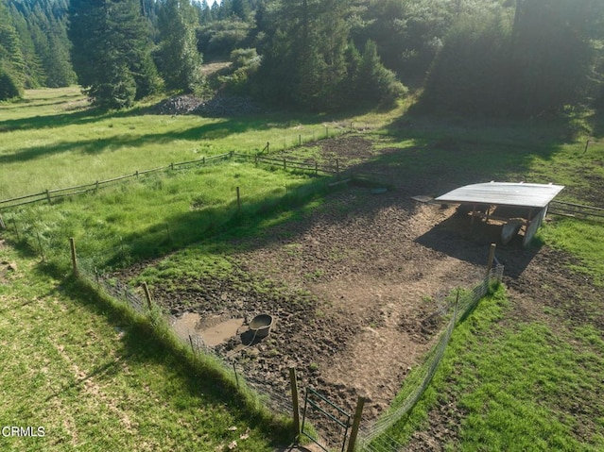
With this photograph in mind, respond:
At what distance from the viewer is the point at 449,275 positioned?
13110 mm

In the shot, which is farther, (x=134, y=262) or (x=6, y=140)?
(x=6, y=140)

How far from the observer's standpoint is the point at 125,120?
45.9 meters

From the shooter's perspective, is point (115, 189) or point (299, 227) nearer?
point (299, 227)

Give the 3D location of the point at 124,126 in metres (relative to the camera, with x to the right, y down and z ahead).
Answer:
(-19.57, -10.93, 41.46)

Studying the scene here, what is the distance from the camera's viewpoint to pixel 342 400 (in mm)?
8186

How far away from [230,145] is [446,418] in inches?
1134

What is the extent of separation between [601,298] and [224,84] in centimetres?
5626

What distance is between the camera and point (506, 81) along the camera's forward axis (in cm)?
3838

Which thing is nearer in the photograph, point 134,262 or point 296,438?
point 296,438

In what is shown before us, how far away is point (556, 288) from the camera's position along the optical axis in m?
12.2

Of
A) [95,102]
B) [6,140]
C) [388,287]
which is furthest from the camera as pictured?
[95,102]

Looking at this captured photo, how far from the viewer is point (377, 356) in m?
9.47

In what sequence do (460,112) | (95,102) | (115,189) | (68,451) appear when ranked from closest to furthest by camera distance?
(68,451) → (115,189) → (460,112) → (95,102)

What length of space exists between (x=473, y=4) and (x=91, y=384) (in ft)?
228

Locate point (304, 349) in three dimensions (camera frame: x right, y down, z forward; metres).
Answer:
(0.07, 3.20, 9.71)

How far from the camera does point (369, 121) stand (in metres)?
42.8

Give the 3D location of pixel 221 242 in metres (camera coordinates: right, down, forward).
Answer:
(-3.32, 0.70, 15.57)

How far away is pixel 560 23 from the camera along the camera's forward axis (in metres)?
33.6

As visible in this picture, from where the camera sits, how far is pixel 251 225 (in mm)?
17253

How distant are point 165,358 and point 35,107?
71712 mm

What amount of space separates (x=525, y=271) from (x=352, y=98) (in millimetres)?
40736

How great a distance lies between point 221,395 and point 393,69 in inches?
2378
